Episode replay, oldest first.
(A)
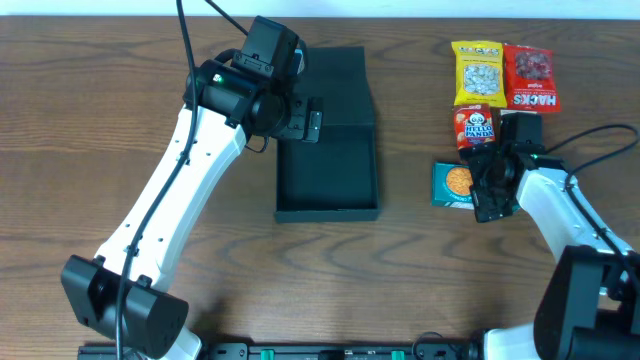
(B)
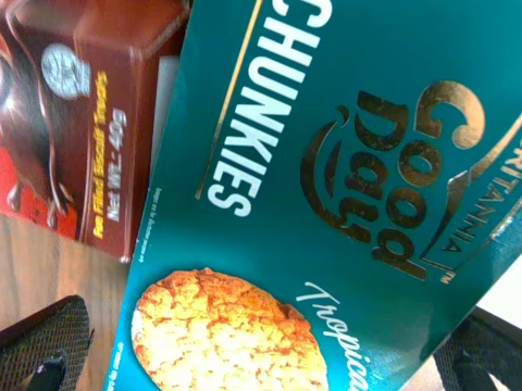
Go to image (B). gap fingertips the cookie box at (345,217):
4 cm
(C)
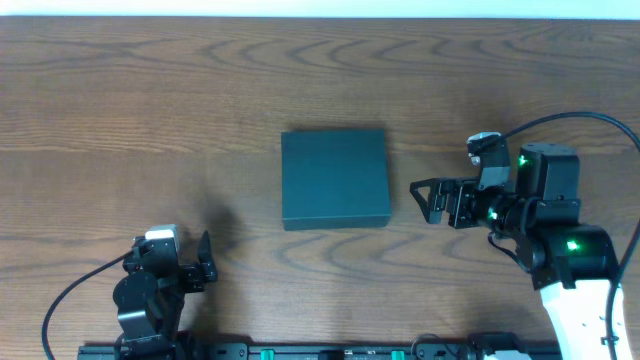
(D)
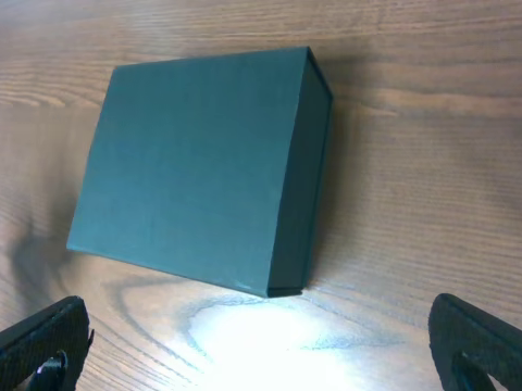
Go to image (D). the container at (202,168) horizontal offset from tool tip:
4 cm to the left
